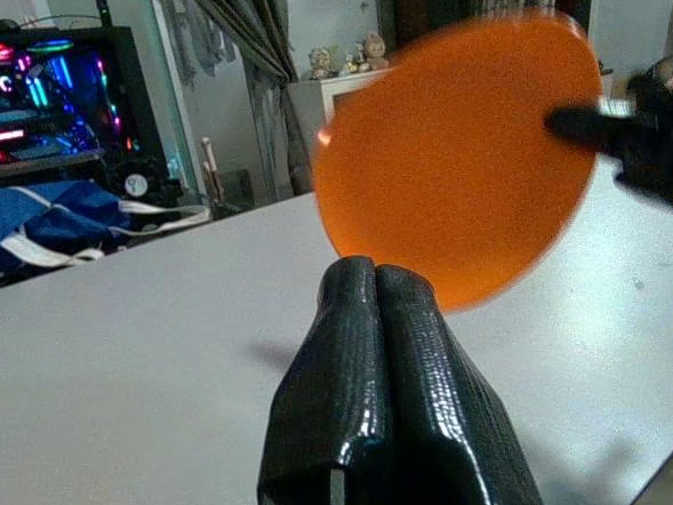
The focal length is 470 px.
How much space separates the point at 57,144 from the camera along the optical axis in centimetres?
109.7

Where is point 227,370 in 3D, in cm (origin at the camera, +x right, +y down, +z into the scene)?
(-9.4, 10.2, 40.1)

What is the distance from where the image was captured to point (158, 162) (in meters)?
1.124

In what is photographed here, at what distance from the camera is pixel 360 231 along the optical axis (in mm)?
267

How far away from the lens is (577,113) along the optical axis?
24.9cm

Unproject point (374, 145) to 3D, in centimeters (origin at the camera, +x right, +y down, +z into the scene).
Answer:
(2.2, -6.1, 26.4)

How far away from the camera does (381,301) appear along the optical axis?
0.266 feet

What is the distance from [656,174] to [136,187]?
0.957m

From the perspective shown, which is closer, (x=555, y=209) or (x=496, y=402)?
(x=496, y=402)

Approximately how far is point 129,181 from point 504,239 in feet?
2.940

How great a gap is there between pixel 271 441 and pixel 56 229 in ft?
2.918

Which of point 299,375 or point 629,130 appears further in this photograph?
point 629,130

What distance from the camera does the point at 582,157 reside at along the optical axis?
0.260 meters

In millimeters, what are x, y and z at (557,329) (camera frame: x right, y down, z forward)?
(185, 65, 389)

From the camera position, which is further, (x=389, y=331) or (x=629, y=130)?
(x=629, y=130)

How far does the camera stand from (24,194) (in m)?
0.792

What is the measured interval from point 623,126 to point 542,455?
193 mm

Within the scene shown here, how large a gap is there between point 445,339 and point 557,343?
34.9cm

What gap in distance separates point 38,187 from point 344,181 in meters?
0.769

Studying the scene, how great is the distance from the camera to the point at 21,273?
746 mm

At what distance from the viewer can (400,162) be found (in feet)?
0.879

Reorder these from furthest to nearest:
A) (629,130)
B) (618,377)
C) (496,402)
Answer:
(618,377)
(629,130)
(496,402)

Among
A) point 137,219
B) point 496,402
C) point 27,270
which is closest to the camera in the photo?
point 496,402
